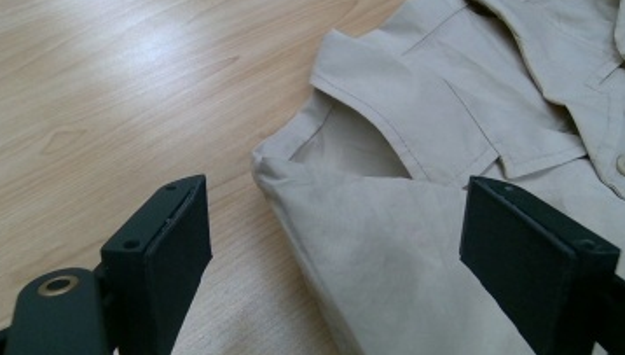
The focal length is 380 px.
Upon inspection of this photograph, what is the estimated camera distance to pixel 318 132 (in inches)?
7.27

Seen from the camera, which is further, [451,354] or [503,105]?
[503,105]

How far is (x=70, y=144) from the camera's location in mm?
177

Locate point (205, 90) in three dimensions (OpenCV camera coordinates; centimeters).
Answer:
(-5.8, -4.7, 20.3)

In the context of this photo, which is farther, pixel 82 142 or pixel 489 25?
pixel 489 25

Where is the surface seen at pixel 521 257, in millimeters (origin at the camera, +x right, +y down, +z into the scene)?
(41, 16, 76)

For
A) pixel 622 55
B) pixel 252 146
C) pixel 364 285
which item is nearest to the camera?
pixel 364 285

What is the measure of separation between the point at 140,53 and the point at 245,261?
0.476ft

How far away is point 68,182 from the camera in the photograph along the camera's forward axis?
0.542ft

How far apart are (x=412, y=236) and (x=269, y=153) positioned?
0.073 meters

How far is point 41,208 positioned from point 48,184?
1.3 cm

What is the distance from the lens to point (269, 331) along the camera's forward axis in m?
0.136

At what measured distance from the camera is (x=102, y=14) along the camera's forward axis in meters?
0.236

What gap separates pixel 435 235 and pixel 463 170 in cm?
4.7

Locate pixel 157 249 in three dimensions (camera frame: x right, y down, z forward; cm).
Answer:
(-2.8, 1.3, 6.7)

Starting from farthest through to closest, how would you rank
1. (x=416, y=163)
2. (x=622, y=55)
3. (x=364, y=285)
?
(x=622, y=55) > (x=416, y=163) > (x=364, y=285)

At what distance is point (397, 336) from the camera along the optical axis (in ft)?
0.338

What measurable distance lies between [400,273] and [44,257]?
0.445 ft

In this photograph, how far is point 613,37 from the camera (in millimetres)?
237

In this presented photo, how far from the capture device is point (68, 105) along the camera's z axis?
0.191 meters

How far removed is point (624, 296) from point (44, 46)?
27.6 centimetres

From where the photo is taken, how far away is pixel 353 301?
0.337ft

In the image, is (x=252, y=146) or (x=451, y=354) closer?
(x=451, y=354)
